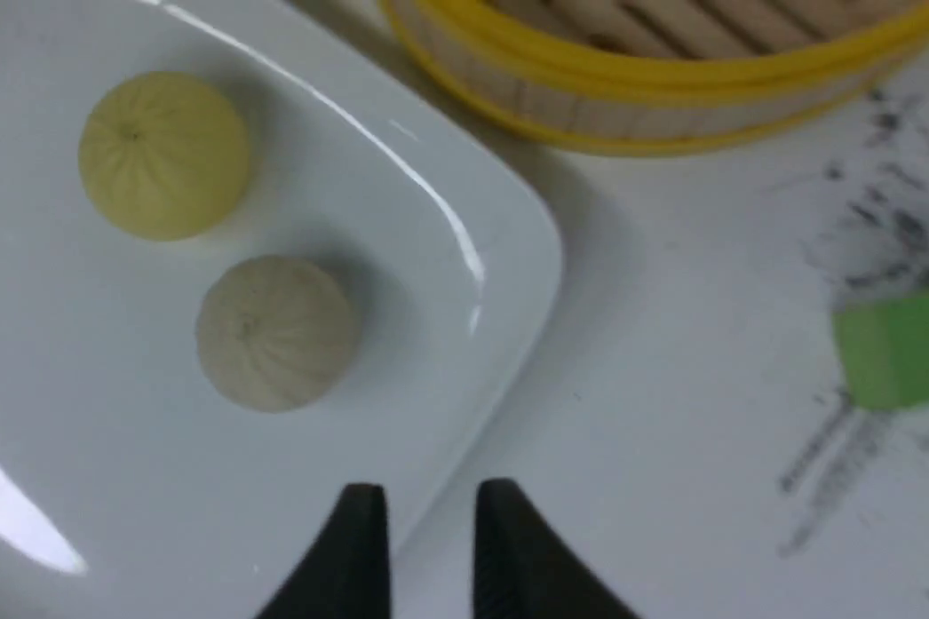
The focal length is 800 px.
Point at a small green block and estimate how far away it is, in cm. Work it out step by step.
Location: (892, 349)
Edges: (886, 299), (908, 407)
Apparent size = √((908 - 886)² + (407 - 299)²) = 110 px
Actual size ≈ 3.0 cm
Distance = focal length · actual size / apparent size = 800 · 3.0 / 110 = 21.8 cm
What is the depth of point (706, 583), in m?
0.255
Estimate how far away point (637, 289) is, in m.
0.257
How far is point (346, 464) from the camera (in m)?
0.271
